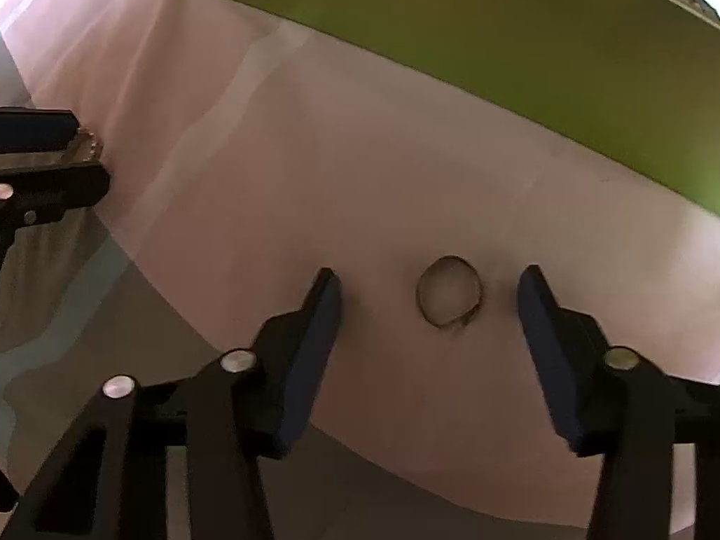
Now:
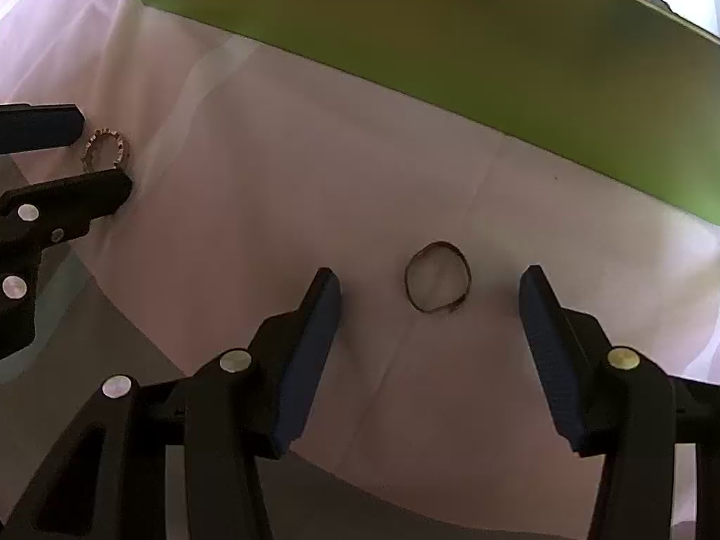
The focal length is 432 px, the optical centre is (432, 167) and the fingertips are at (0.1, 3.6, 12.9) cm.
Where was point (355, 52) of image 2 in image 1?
[413, 48]
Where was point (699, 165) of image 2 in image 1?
out of view
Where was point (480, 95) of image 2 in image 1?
[538, 99]
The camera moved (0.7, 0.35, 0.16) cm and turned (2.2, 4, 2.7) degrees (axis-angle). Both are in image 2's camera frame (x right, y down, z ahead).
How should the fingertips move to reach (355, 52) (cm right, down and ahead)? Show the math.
Match in image 1: (413, 48)
Lens distortion: small
Corrected for the turn = (413, 48) rotated by (-2.2, -4, -2.7) degrees = (378, 67)
Shift in x = 378 - 355 = 23 px
Pixels from centre = 378 - 432 = -54 px
Depth = (focal length · move right - pixels from centre · move ahead) / shift = (432 · 0.7 - (-54) · 0.16) / 23 = (302.4 - (-8.64)) / 23 = 311.04 / 23 = 13.5 cm
Right of the camera = (x - centre x) · depth / focal length = (355 - 432) · 13.5 / 432 = -2.4 cm
Down from the camera = (y - centre y) · depth / focal length = (52 - 167) · 13.5 / 432 = -3.6 cm
From the fingertips = (right, down, depth) - fingertips = (-2.4, -3.6, 13.5) - (0.1, 3.6, 12.9) = (-2.5, -7.2, 0.6) cm
If I closed now, would that point be between the fingertips? no
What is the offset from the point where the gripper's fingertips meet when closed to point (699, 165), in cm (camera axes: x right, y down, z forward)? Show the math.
Match in image 1: out of view, so can't triangulate
Depth ≈ 11.6 cm
Right of the camera ≈ 8.3 cm
Down from the camera ≈ -0.1 cm
From the fingertips = (right, down, depth) - fingertips = (8.3, -0.1, 11.6) - (0.1, 3.6, 12.9) = (8.2, -3.7, -1.3) cm
If I closed now, would that point be between the fingertips? no
